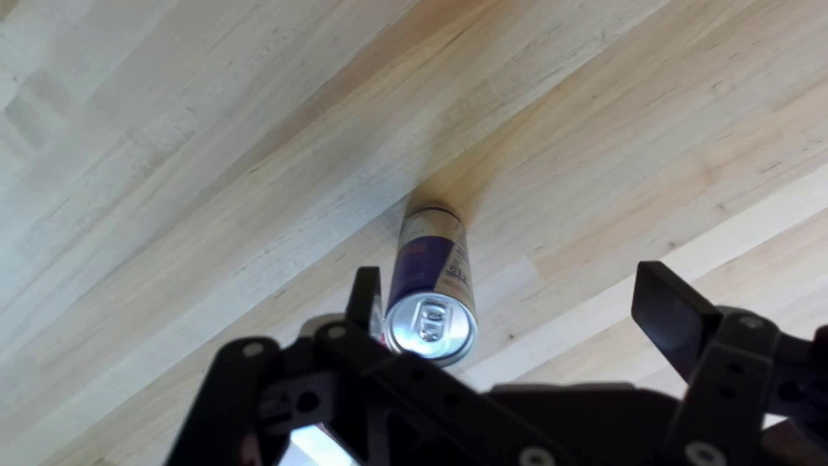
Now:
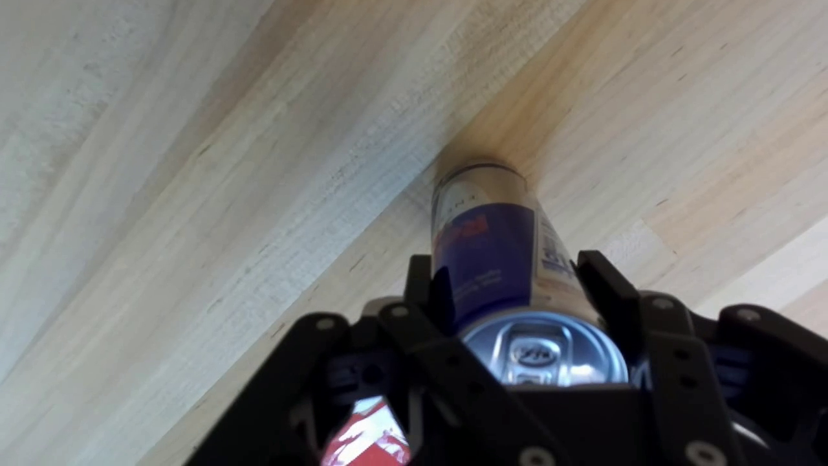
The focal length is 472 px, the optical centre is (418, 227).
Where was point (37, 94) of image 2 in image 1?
[151, 119]
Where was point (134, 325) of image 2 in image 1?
[179, 277]
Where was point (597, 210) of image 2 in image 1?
[499, 246]
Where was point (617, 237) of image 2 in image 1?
[511, 264]
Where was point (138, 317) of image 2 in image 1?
[184, 271]
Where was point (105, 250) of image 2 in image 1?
[172, 223]
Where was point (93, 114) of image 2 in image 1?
[186, 137]
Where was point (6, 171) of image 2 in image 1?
[118, 162]
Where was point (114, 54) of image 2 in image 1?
[209, 104]
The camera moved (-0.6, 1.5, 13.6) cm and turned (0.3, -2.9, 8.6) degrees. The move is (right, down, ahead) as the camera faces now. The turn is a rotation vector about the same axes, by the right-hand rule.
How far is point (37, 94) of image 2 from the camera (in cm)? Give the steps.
In image 1: (151, 119)
Lens distortion: small
Corrected for the turn = (151, 119) rotated by (-0.3, 2.9, -8.6) degrees = (169, 163)
Parallax in x = 169 - 37 = 132 px
Pixels from centre = 169 - 418 = -249 px
Depth = (focal length × move right - pixels from centre × move ahead) / parallax = (472 × (-0.6) - (-249) × 13.6) / 132 = (-283.2 - (-3386.4)) / 132 = 3103.2 / 132 = 23.5 cm
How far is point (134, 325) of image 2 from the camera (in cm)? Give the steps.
In image 1: (179, 277)
Lens distortion: small
Corrected for the turn = (179, 277) rotated by (-0.3, 2.9, -8.6) degrees = (218, 311)
Parallax in x = 218 - 134 = 84 px
Pixels from centre = 218 - 418 = -200 px
Depth = (focal length × move right - pixels from centre × move ahead) / parallax = (472 × (-0.6) - (-200) × 13.6) / 84 = (-283.2 - (-2720)) / 84 = 2436.8 / 84 = 29.0 cm
